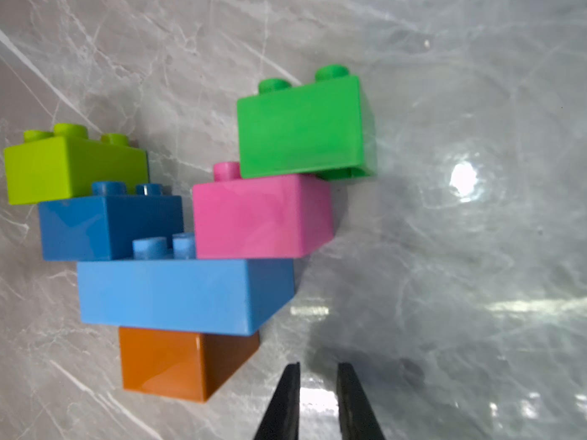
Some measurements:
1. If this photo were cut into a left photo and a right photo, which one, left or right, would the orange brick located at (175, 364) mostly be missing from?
right
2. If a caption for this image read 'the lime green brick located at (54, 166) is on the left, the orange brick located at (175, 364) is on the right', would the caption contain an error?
no
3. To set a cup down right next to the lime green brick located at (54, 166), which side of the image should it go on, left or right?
left
